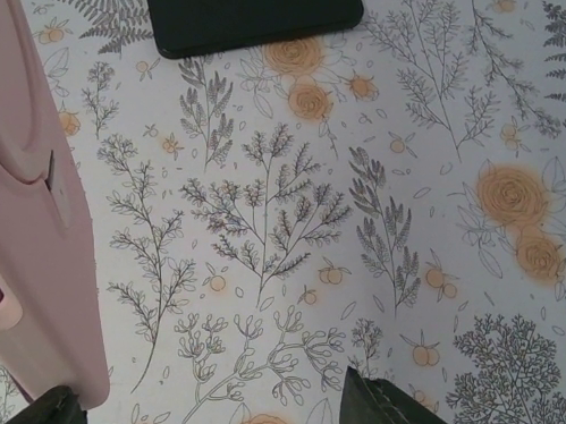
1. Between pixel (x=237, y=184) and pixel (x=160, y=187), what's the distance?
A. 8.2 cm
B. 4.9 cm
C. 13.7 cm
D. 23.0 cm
B
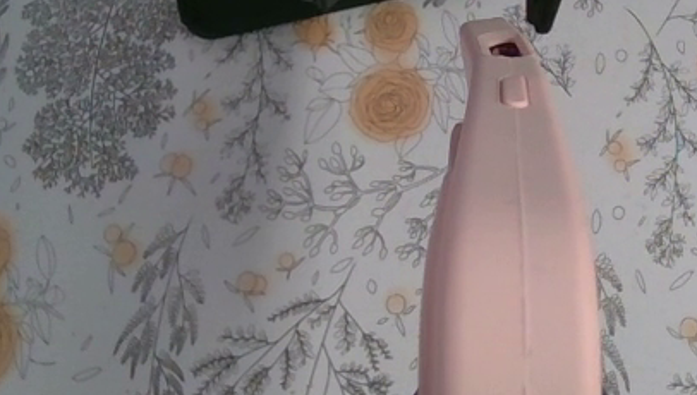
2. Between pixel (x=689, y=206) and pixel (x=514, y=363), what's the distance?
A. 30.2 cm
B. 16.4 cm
A
